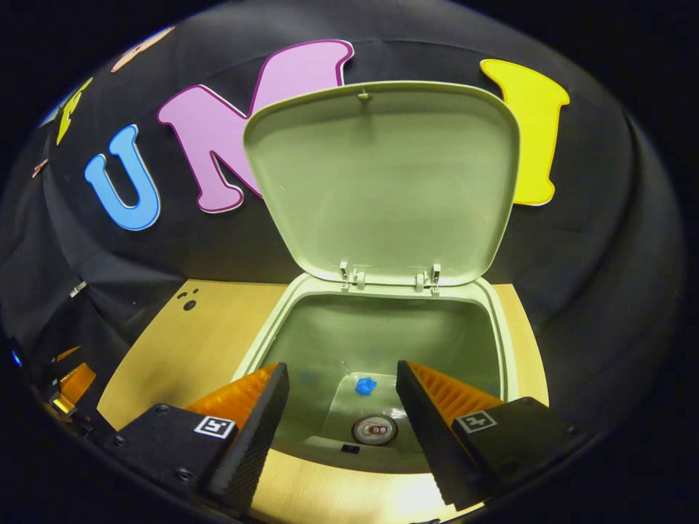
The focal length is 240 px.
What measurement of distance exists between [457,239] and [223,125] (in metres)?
0.364

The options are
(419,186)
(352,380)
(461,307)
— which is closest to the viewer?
(419,186)

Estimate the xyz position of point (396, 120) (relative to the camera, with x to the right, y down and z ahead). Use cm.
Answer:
(3.1, -10.0, 11.9)

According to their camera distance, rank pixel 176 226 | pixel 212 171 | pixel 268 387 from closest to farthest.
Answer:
pixel 268 387 → pixel 212 171 → pixel 176 226

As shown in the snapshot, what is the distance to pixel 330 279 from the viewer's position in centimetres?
24.3

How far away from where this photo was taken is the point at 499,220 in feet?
0.492

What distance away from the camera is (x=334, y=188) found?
16.9cm

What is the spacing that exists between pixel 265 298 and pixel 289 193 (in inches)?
20.62

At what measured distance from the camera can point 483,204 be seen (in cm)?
14.6

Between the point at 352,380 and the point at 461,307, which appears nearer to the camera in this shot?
the point at 461,307

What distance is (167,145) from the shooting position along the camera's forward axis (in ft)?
0.906

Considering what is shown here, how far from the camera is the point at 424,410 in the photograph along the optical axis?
0.087 metres

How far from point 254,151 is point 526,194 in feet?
1.296

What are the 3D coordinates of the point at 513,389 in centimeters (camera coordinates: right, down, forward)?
(11.1, 9.4, 10.2)

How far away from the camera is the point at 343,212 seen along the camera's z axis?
18.5 centimetres

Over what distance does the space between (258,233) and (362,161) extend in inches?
14.41

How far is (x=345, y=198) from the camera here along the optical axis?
175 mm

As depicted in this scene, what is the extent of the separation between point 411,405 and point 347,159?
0.181 meters

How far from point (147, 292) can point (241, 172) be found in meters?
0.794

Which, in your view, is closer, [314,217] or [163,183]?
[314,217]

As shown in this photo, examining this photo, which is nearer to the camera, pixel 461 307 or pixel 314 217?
pixel 314 217

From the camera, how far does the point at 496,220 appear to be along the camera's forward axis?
0.495ft

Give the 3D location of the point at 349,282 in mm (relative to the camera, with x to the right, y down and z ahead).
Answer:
(1, 24, 240)
